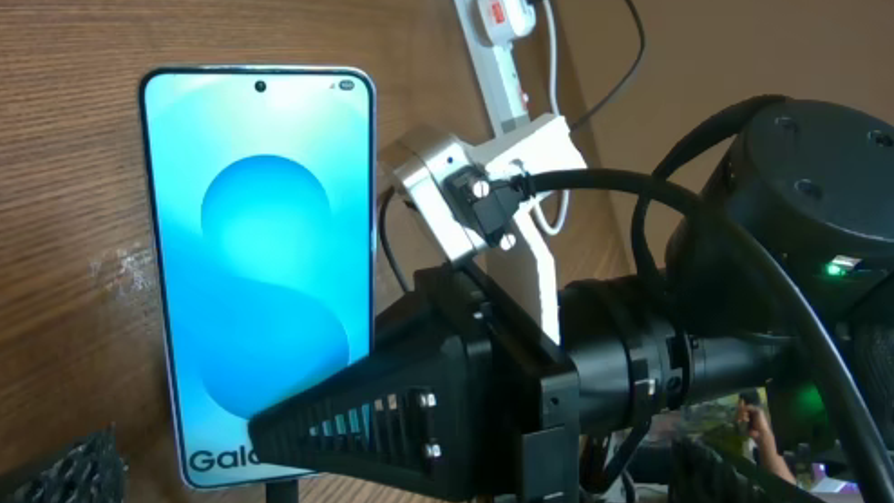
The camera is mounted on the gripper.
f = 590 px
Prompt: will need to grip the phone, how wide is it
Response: 6.4 cm

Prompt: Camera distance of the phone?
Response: 16.0 cm

